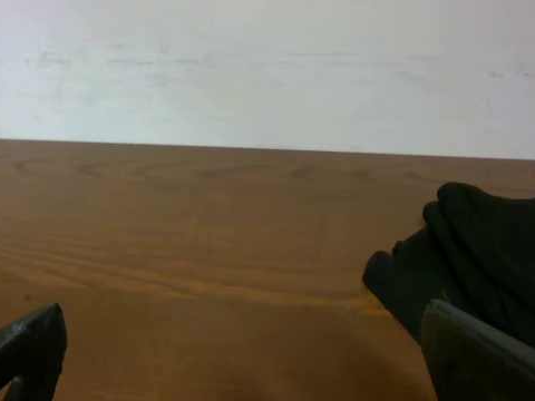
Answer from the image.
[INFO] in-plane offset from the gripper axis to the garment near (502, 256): right: 20.3 cm, then down: 8.6 cm
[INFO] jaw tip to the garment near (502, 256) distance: 27.6 cm
